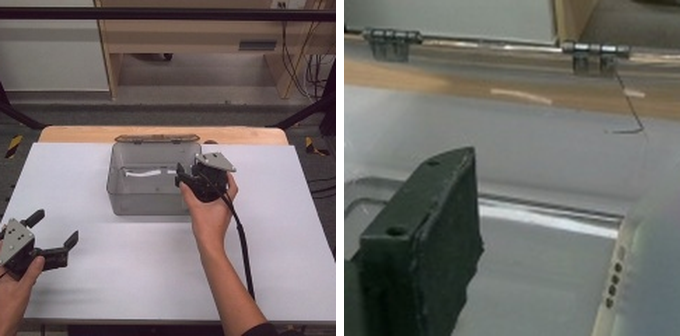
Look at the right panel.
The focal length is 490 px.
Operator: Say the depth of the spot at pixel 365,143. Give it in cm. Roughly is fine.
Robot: 31 cm
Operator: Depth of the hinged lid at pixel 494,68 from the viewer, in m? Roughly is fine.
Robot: 0.23 m
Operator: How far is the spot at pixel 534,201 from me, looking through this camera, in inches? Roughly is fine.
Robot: 11 in
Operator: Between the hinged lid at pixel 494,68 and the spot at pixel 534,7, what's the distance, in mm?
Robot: 1254 mm
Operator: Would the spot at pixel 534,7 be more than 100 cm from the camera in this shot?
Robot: yes
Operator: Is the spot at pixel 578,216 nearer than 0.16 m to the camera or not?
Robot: no
